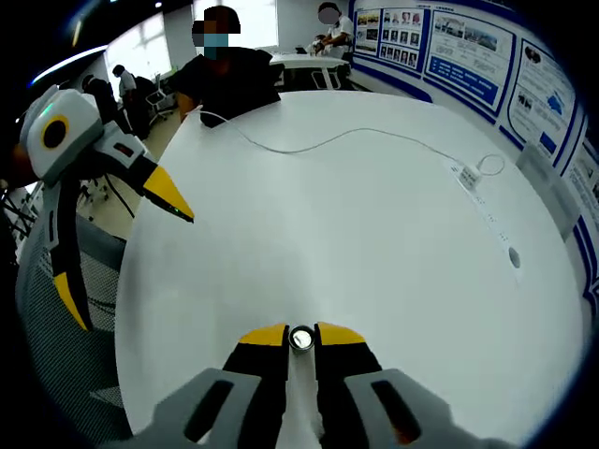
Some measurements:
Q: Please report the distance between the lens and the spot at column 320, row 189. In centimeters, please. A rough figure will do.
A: 25 cm
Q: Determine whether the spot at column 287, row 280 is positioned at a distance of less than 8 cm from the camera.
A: No
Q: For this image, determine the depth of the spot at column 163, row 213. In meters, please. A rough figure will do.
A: 0.24 m
